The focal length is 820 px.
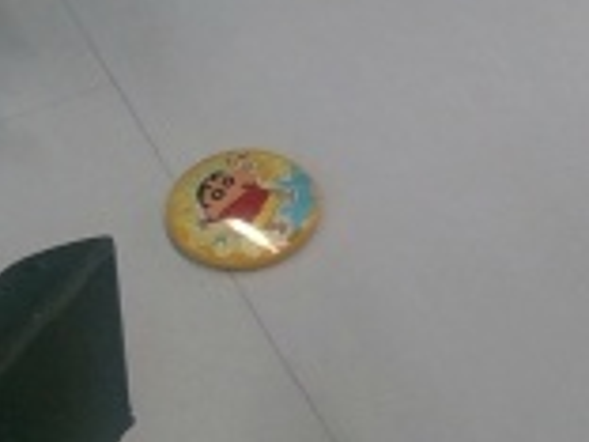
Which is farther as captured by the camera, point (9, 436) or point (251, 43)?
point (251, 43)

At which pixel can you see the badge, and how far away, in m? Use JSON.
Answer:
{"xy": [243, 205], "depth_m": 0.238}

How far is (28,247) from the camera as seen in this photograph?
0.242 m

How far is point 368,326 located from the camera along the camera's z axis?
21.6cm

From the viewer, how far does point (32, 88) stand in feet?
0.943

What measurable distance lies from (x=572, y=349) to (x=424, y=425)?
0.044m

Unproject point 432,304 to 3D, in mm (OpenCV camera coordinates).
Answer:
(37, 22, 219)

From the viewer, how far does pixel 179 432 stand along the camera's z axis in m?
0.200

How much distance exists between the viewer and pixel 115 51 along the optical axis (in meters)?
0.298

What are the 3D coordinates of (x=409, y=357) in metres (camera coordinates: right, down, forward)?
(0.030, 0.035, 0.209)

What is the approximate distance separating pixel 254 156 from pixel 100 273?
0.164 meters

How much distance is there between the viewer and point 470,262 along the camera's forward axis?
0.227m

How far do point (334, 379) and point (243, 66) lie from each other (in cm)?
12.8

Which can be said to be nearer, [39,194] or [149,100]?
[39,194]

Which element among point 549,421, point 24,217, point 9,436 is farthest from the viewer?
point 24,217

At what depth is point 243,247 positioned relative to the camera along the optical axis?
230 mm

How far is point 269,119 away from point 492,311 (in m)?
0.100

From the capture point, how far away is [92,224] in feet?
0.808
